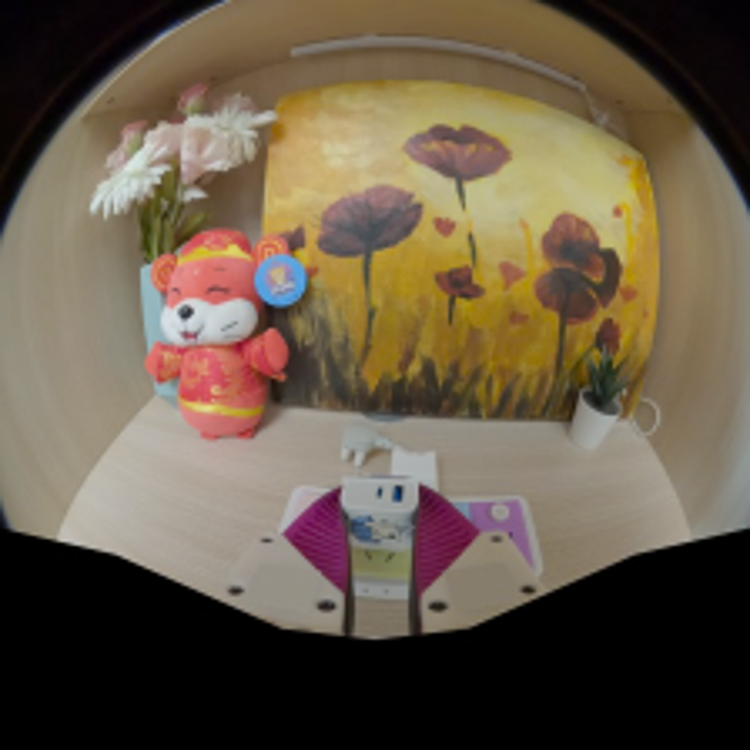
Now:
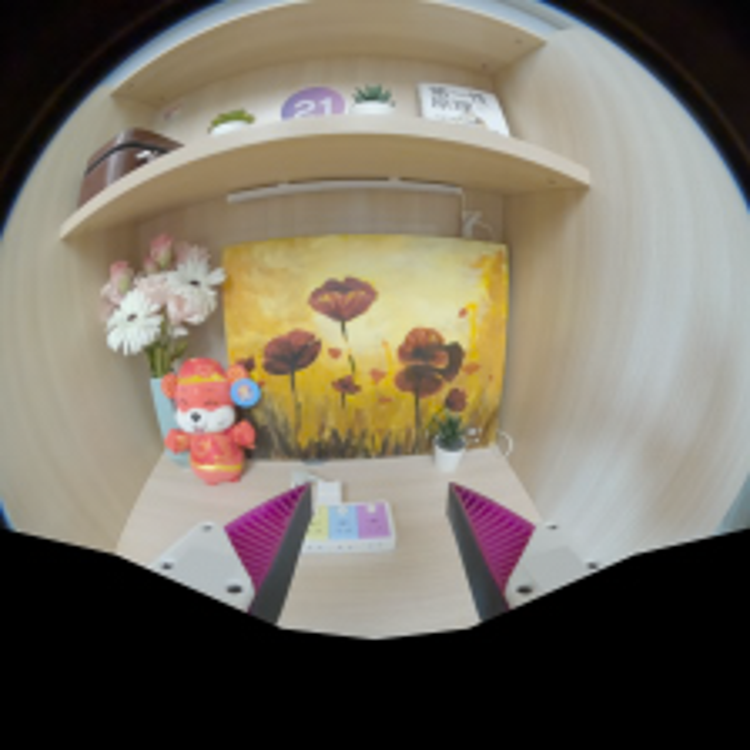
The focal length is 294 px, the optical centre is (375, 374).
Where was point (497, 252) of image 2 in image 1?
[637, 159]
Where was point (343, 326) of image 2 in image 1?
[460, 187]
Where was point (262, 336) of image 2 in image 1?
[323, 196]
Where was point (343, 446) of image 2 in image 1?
[438, 393]
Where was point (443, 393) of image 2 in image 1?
[596, 322]
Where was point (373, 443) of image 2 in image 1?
[488, 392]
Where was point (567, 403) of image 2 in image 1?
[740, 352]
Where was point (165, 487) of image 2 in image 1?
[147, 435]
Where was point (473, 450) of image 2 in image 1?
[611, 421]
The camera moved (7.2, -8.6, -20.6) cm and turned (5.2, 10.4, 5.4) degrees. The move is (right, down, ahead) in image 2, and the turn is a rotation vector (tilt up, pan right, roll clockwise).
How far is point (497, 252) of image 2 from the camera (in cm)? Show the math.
In image 1: (637, 159)
Lens distortion: too large to triangulate
Estimated depth ≈ 44.2 cm
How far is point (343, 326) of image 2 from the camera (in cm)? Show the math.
In image 1: (460, 187)
Lens distortion: too large to triangulate
Estimated depth ≈ 46.2 cm
